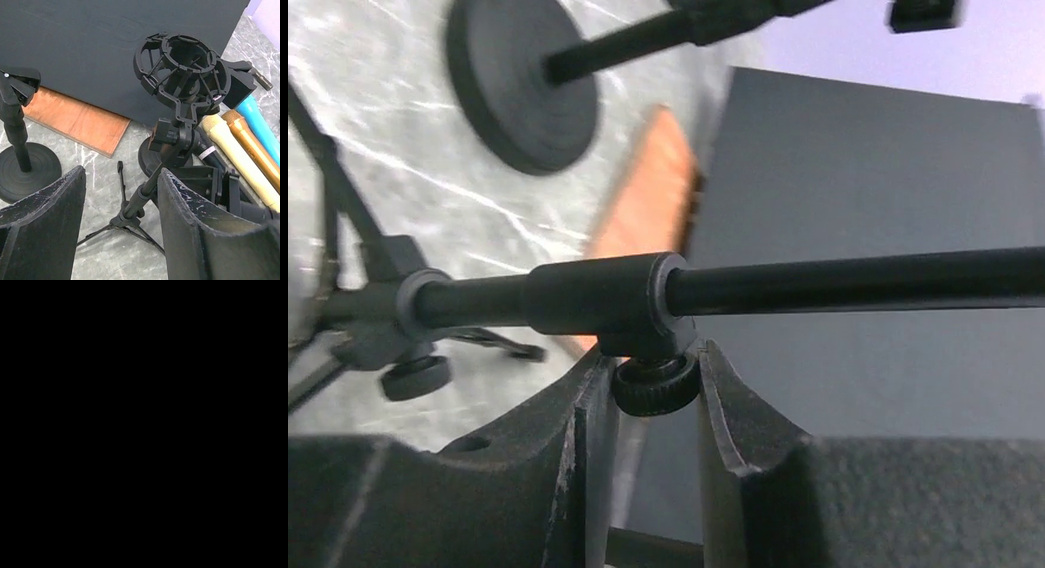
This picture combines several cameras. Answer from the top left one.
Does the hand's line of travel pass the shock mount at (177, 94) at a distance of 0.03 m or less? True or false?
false

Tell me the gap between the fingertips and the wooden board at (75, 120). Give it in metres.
Approximately 0.353 m.

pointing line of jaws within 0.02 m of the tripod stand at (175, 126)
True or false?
false

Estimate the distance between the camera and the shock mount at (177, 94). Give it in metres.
The shock mount at (177, 94) sits about 0.226 m away.

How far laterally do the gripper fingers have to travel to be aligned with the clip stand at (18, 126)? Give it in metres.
That's 0.129 m to the left.

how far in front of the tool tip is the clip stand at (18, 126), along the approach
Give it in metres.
Around 0.116 m to go.

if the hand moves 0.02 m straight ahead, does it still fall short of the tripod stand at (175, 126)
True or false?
true

